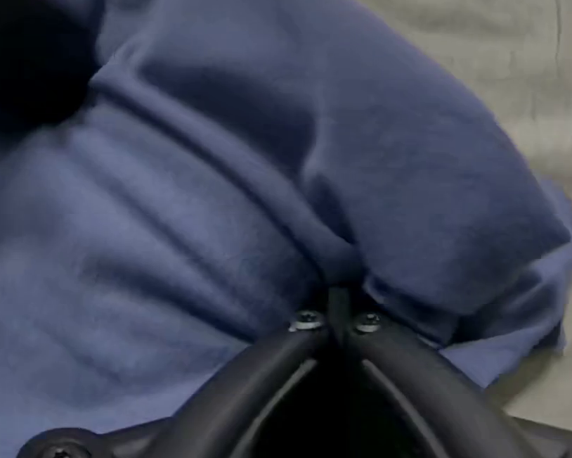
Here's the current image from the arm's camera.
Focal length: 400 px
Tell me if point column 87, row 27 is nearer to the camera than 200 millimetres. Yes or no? Yes
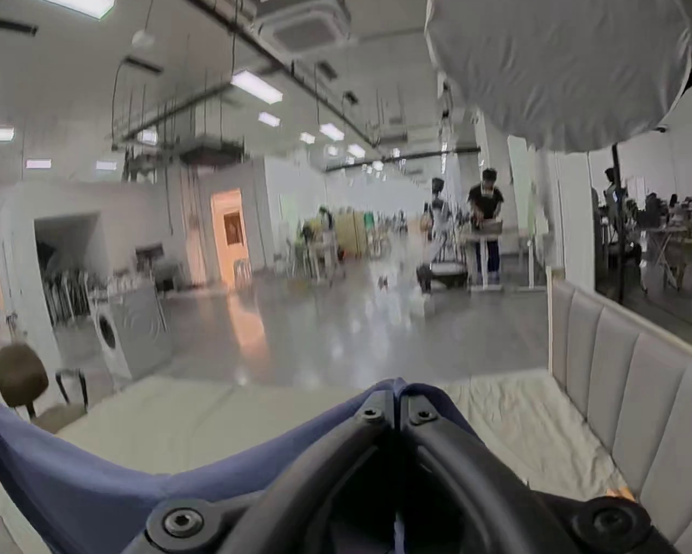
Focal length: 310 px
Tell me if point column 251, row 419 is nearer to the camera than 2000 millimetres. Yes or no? Yes
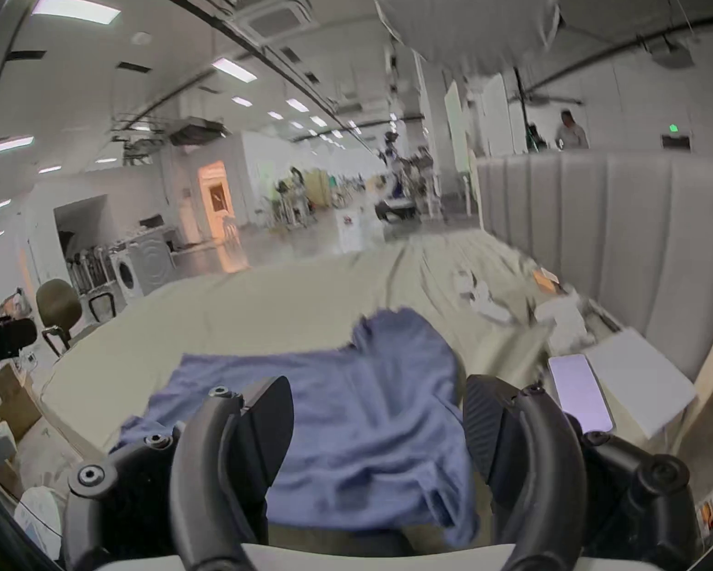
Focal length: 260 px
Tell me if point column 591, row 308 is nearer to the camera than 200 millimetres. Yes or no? No
